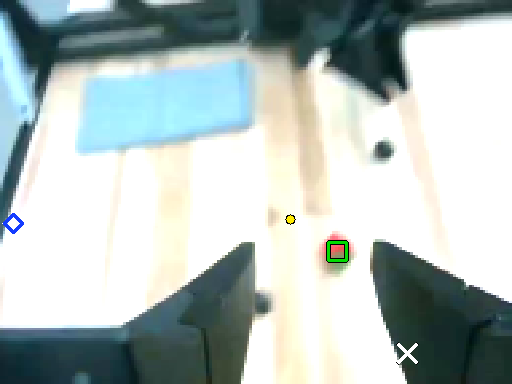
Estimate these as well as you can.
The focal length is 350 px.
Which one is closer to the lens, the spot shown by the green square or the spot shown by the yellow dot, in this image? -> The spot shown by the green square is closest.
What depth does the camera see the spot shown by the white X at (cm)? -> About 8.0cm from the camera.
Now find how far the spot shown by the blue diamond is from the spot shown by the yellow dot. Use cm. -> Close to 33.6cm.
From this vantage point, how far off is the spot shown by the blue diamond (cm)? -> Roughly 43.8cm from the viewpoint.
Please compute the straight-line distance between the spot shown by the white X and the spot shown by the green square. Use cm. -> Estimated: 26.5cm.
